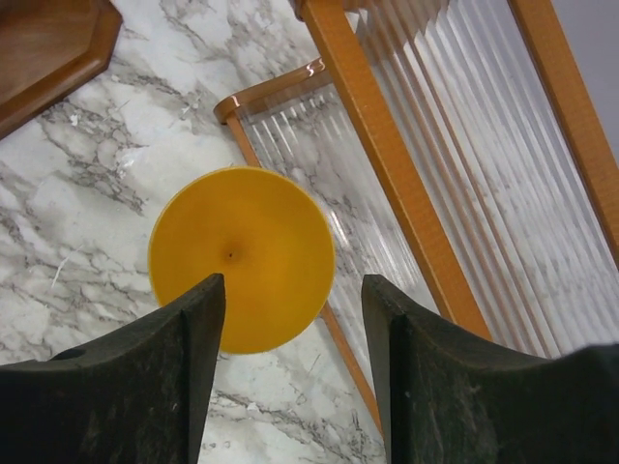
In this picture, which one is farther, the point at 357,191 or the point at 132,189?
the point at 357,191

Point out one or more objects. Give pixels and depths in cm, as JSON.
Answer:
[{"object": "larger brown wooden slatted rack", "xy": [387, 164], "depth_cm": 19.2}]

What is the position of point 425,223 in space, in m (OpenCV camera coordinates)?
(0.059, -0.005, 0.197)

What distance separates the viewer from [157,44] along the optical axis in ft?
1.047

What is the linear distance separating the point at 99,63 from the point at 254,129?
0.132 meters

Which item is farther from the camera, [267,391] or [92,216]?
[267,391]

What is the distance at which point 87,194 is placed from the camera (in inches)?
11.95

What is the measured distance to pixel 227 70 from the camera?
0.333 meters

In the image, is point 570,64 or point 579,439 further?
point 570,64

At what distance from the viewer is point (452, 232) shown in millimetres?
379

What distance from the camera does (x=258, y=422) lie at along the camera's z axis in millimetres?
331

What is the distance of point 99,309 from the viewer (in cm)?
30.3

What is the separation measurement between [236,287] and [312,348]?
6.03 inches

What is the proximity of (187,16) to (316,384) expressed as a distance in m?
0.343

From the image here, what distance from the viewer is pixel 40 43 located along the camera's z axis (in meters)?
0.284

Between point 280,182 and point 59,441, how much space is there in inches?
5.41

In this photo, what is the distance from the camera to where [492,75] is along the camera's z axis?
0.374m

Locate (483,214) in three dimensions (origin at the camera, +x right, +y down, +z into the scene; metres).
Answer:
(0.176, -0.020, 0.388)
